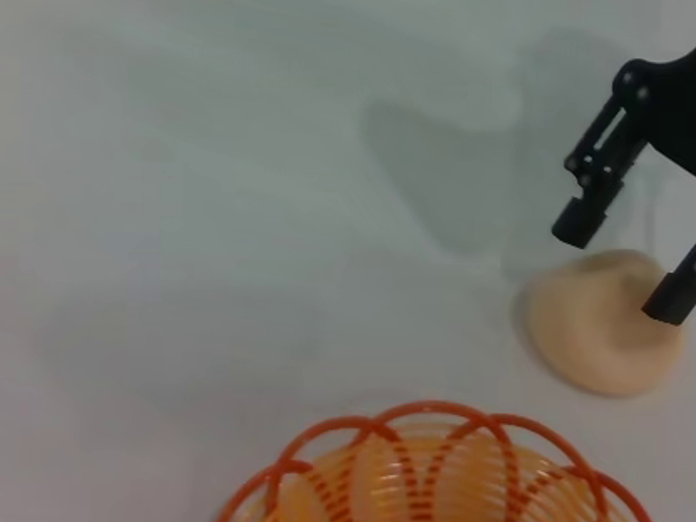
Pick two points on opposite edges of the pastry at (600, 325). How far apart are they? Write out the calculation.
True size ≈ 5.6 cm
Opposite edges: (575, 261), (628, 397)
Apparent size = √((628 − 575)² + (397 − 261)²) = 146 px
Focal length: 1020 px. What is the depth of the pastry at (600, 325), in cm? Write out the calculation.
Depth = focal length × true size / apparent size = 1020 × 5.6 / 146 = 39.1 cm
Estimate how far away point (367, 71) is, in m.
0.540
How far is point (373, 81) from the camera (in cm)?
53.5
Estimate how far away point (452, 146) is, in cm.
50.8
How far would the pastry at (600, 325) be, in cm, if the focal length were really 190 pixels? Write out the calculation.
Depth = focal length × true size / apparent size = 190 × 5.6 / 146 = 7.3 cm
